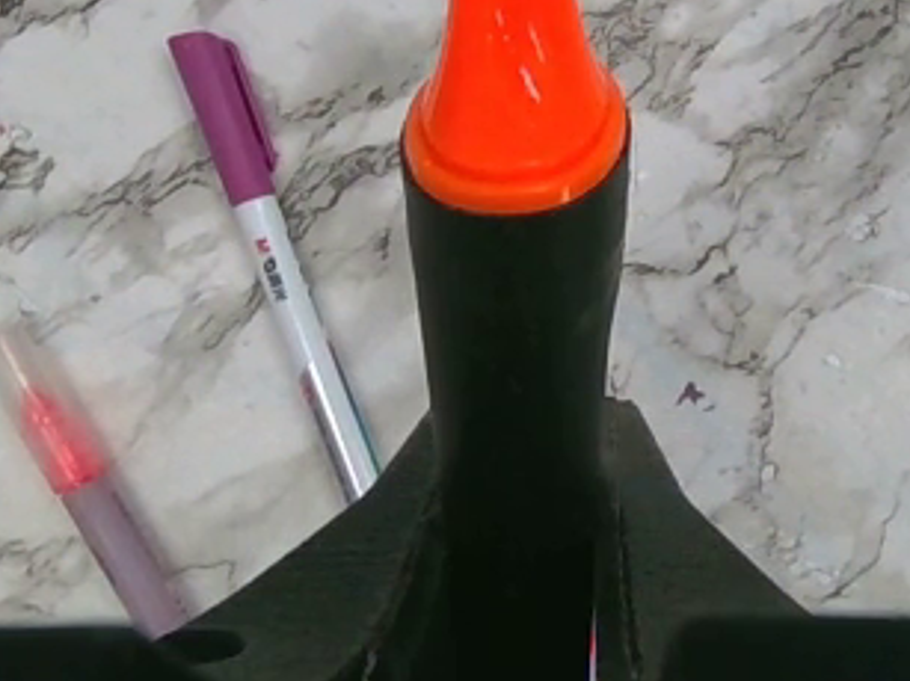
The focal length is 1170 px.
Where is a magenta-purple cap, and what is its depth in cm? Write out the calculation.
Pixel: (211, 69)
Opposite edges: (198, 33), (261, 196)
Apparent size = √((261 - 198)² + (196 - 33)²) = 175 px
Actual size ≈ 4.0 cm
Distance = focal length × actual size / apparent size = 1170 × 4.0 / 175 = 26.7 cm
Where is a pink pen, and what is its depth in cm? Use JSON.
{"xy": [45, 413], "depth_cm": 26.0}
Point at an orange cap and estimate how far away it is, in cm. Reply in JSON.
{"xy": [520, 122], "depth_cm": 7.7}
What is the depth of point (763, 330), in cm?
29.5
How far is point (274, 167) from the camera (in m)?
0.276
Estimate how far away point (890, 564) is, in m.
0.297
